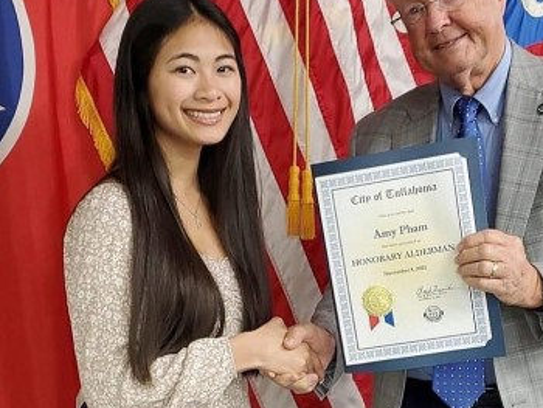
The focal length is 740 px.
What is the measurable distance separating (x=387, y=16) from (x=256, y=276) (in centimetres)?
81

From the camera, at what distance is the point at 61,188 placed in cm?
165

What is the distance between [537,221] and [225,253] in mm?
484

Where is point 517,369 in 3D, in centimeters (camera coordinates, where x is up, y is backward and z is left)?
(-24, -105, -35)

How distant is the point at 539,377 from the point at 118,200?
66 centimetres

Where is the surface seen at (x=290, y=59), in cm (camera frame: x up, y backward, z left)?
(33, -170, -5)

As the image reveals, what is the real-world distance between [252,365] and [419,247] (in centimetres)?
30

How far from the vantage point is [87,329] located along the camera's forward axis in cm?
106

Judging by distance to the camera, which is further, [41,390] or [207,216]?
[41,390]

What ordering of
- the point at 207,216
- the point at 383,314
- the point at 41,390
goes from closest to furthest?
the point at 383,314
the point at 207,216
the point at 41,390

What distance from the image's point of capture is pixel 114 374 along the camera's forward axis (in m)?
1.04

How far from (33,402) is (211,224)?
717 millimetres

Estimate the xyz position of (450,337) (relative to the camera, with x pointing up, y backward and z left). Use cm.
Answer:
(-18, -99, -24)

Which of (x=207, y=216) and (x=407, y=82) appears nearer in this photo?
(x=207, y=216)

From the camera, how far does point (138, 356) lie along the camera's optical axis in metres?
1.03

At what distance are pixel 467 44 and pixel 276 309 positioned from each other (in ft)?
2.66

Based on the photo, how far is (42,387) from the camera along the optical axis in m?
1.66

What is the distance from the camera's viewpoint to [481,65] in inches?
44.9

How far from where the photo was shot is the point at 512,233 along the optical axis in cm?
105

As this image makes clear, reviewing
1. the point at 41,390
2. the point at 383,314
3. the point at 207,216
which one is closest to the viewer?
the point at 383,314

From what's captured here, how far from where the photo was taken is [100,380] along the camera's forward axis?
1.06 meters

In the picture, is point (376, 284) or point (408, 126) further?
point (408, 126)

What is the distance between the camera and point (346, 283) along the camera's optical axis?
1048 mm
